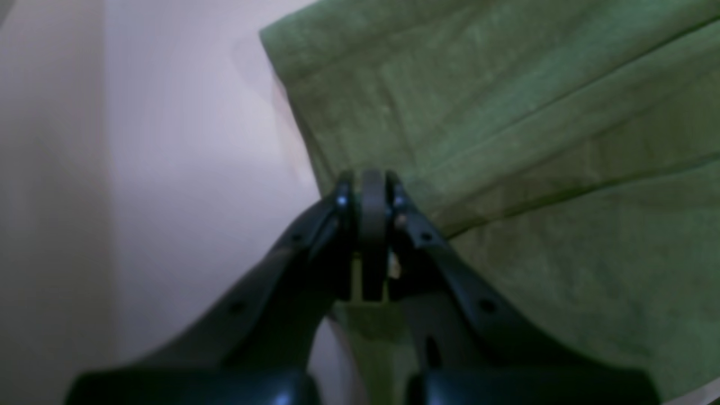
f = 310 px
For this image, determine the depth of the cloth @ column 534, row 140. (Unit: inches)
5.6

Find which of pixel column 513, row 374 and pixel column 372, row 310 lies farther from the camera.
pixel column 372, row 310

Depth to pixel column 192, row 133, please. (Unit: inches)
6.4

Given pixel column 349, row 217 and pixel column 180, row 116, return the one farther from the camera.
pixel column 180, row 116

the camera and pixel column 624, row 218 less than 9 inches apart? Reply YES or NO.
YES.

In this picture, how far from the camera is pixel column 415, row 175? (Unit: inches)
5.6

